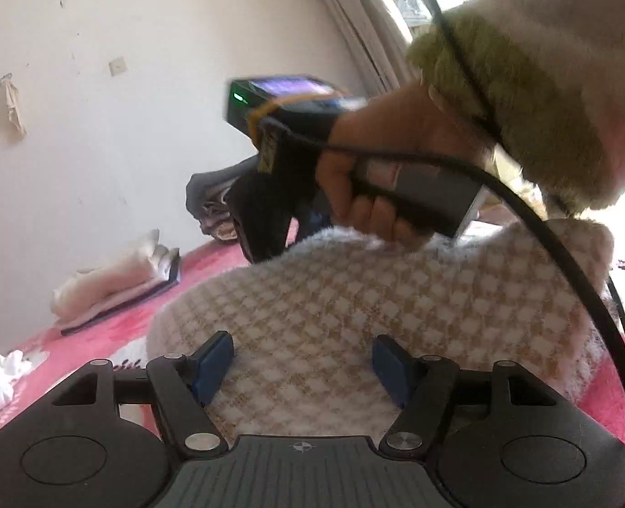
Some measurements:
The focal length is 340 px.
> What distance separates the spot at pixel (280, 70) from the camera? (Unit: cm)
150.9cm
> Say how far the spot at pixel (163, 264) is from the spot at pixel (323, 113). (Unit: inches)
21.2in
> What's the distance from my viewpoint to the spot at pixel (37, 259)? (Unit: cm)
125.0cm
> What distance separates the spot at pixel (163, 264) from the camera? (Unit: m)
0.625m
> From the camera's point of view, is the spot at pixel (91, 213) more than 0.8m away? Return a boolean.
true
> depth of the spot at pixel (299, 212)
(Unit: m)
0.237m
